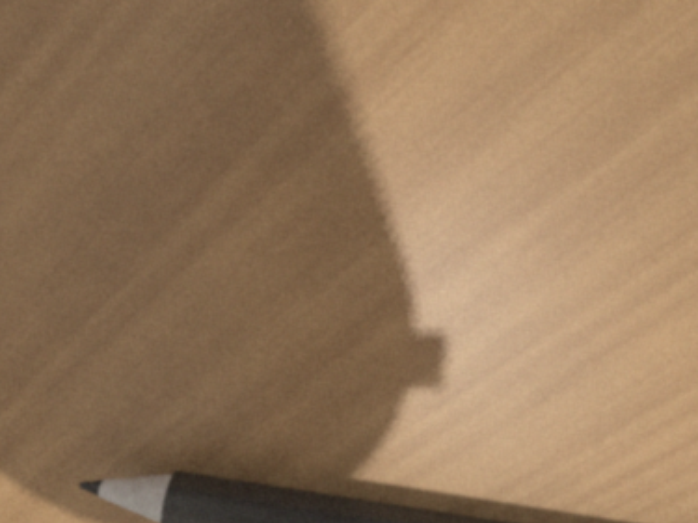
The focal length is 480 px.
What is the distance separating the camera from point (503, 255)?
2.98 inches

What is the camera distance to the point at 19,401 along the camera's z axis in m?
0.08

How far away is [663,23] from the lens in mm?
69

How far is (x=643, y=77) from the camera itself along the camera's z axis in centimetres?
7.0
